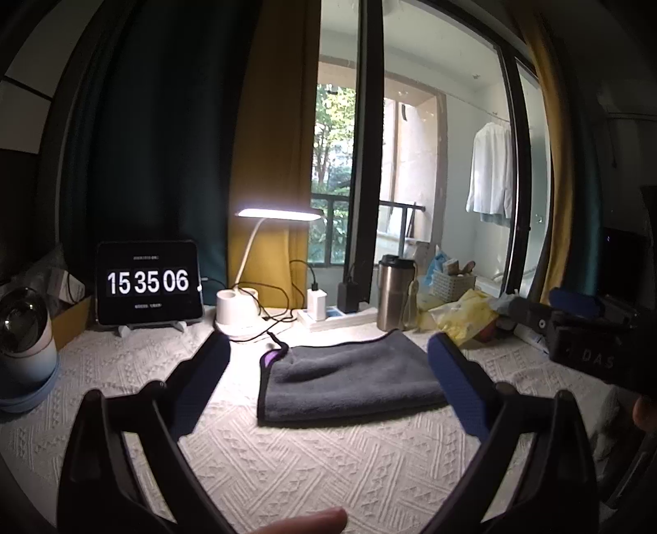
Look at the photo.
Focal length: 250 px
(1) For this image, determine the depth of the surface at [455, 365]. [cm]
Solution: 8.3 centimeters.
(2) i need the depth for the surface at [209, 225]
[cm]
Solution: 51.3 centimeters.
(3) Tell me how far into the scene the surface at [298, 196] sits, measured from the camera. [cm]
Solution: 52.4 centimeters.
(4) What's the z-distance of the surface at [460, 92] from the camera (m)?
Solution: 1.902 meters.
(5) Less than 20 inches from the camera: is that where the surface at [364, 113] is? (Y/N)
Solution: N.
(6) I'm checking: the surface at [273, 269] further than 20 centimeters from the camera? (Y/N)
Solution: Y.
